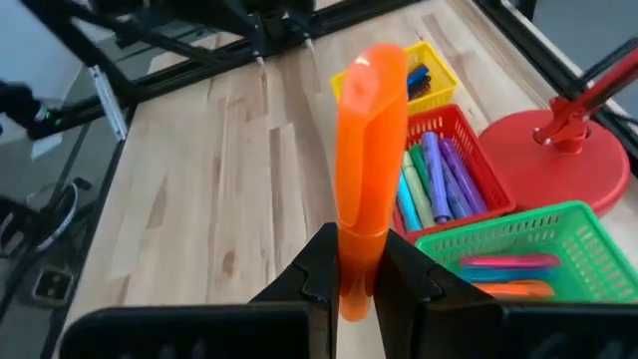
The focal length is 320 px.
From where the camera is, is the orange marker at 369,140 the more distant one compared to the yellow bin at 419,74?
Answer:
no
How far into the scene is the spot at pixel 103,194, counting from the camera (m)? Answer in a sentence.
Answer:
The range from the camera to the spot at pixel 103,194 is 0.575 m.
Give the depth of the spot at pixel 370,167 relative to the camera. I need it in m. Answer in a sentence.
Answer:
The range from the camera to the spot at pixel 370,167 is 0.067 m.
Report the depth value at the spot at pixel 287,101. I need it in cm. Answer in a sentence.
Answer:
The spot at pixel 287,101 has a depth from the camera of 57.5 cm.
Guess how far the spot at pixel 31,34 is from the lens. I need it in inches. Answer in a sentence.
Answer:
The spot at pixel 31,34 lies at roughly 98.8 in from the camera.
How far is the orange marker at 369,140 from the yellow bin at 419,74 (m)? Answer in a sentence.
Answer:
The vector from the orange marker at 369,140 to the yellow bin at 419,74 has a length of 0.455 m.
